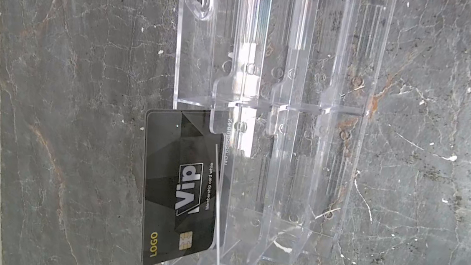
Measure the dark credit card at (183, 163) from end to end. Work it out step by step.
Real size ≈ 8.4 cm
Endpoints: (180, 256), (185, 110)
Size in the image = √((185 - 180)² + (256 - 110)²) = 146 px
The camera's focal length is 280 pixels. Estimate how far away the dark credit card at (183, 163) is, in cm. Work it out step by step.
Depth = focal length · real size / size in the image = 280 · 8.4 / 146 = 16.1 cm
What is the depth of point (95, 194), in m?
0.326
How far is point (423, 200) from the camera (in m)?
0.200
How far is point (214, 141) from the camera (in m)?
0.163
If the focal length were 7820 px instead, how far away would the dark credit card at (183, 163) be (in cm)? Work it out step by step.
Depth = focal length · real size / size in the image = 7820 · 8.4 / 146 = 449.9 cm
